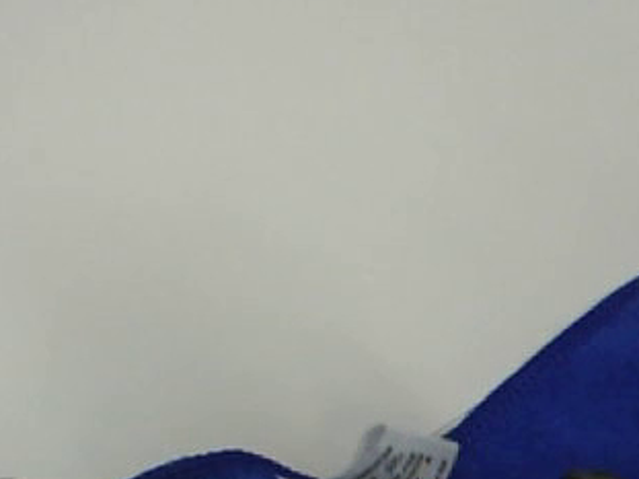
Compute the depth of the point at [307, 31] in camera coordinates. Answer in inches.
12.6
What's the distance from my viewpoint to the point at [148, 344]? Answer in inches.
9.9
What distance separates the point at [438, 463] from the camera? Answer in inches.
8.8
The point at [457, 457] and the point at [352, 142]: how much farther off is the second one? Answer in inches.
2.4
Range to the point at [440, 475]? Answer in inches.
8.8
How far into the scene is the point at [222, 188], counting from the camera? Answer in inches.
11.1
